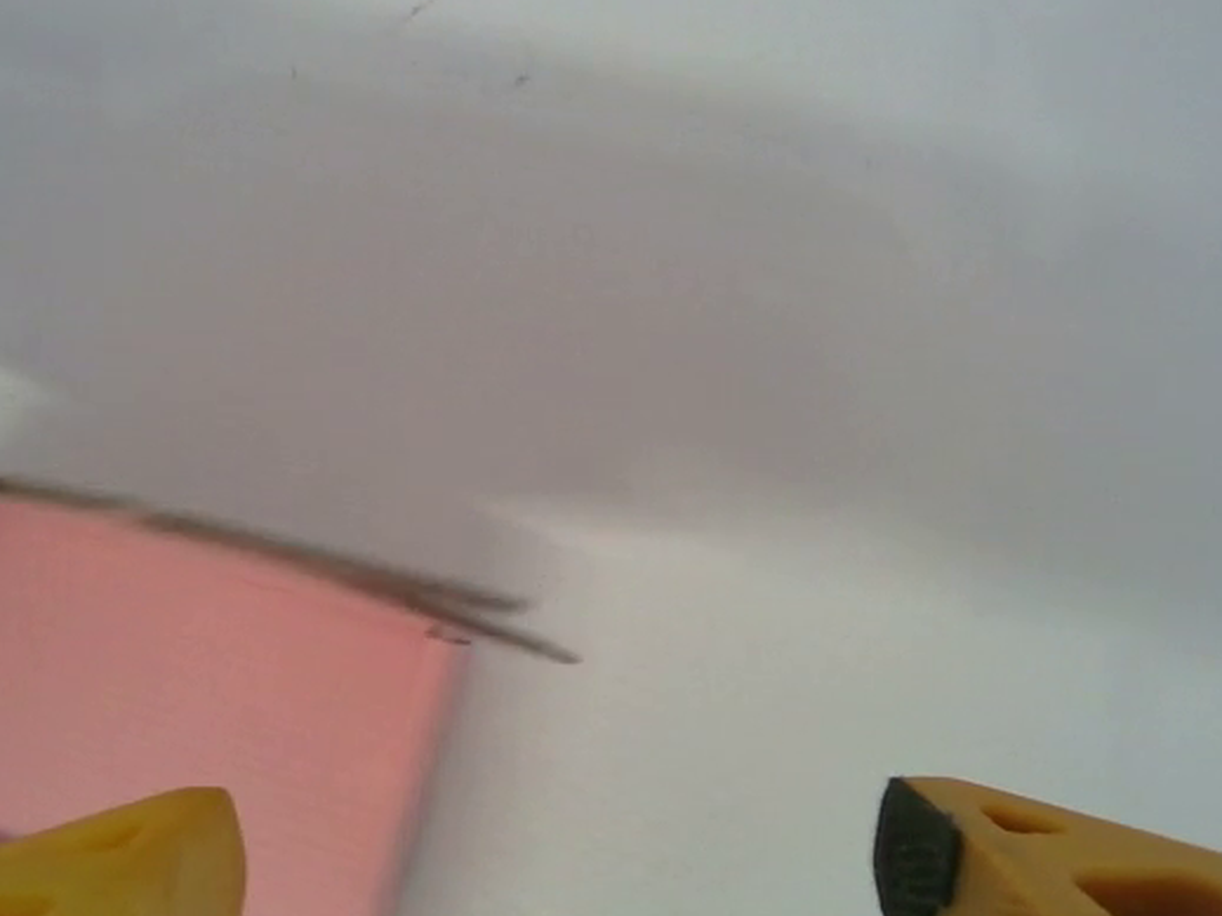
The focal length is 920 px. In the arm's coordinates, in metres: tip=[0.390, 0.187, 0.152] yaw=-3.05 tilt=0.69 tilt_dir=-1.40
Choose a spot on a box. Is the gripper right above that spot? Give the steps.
Box: pixel (158, 674)
Going straight down, the gripper lands at: (609, 759)
Offset right in the image ~ -0.116 m
Offset up in the image ~ 0.021 m
Image right, in the arm's axes = (cos(yaw), sin(yaw)) = (cos(-3.05), sin(-3.05)) = (-0.996, -0.091)
Image up, in the arm's axes = (-sin(yaw), cos(yaw)) = (0.091, -0.996)
Move = offset right * image right + offset up * image up = -0.116 * (-0.996, -0.091) + 0.021 * (0.091, -0.996) = (0.117, -0.010) m
New position = tip + move = (0.390, 0.187) + (0.117, -0.010) = (0.507, 0.177) m
Length of the move = sqrt(0.117**2 + (-0.010)**2) = 0.117 m
Lined up (within 0.02 m)? 0.117 >= 0.02, so no
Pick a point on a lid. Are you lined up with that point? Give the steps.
Lid: pixel (227, 535)
Going straight down, the gripper lands at: (609, 759)
Offset right in the image ~ -0.099 m
Offset up in the image ~ 0.056 m
Image right, in the arm's axes = (cos(yaw), sin(yaw)) = (cos(-3.05), sin(-3.05)) = (-0.996, -0.091)
Image up, in the arm's axes = (-sin(yaw), cos(yaw)) = (0.091, -0.996)
Move = offset right * image right + offset up * image up = -0.099 * (-0.996, -0.091) + 0.056 * (0.091, -0.996) = (0.104, -0.047) m
New position = tip + move = (0.390, 0.187) + (0.104, -0.047) = (0.494, 0.140) m
Length of the move = sqrt(0.104**2 + (-0.047)**2) = 0.114 m
Lined up (within 0.02 m)? 0.114 >= 0.02, so no
